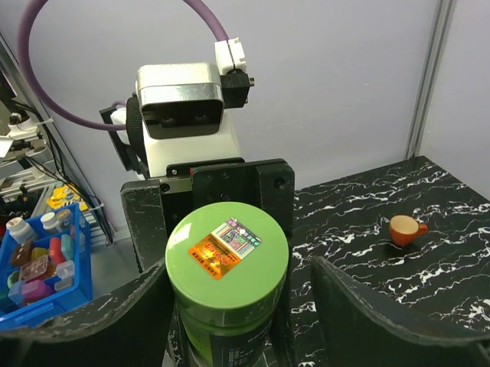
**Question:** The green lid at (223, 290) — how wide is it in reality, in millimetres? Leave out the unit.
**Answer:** 48

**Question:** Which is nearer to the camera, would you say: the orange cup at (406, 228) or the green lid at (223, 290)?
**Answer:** green lid

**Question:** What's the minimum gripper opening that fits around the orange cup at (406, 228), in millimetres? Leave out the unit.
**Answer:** 63

